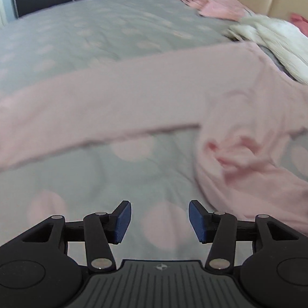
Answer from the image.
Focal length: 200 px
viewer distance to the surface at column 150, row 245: 25 cm
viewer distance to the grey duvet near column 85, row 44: 58 cm
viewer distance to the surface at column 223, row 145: 29 cm
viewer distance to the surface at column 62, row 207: 27 cm
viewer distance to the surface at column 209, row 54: 55 cm
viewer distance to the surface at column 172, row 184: 30 cm
